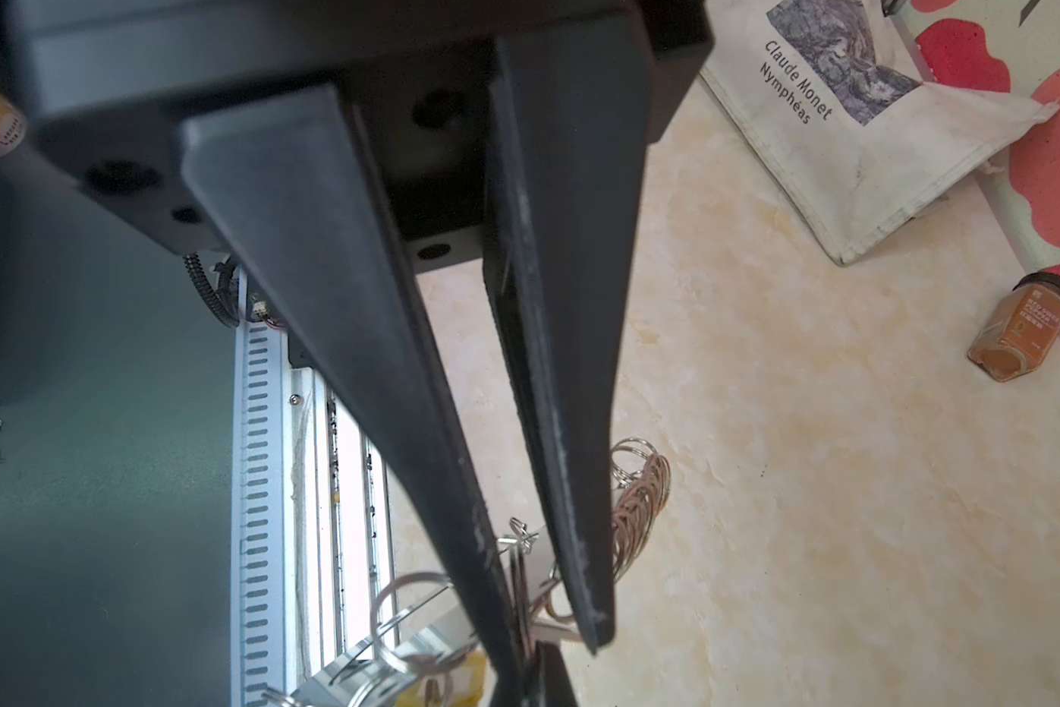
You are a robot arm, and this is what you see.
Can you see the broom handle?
nope
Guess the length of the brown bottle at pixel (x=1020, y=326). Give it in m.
0.116 meters
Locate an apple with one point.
can't see any apple
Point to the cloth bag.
(x=841, y=128)
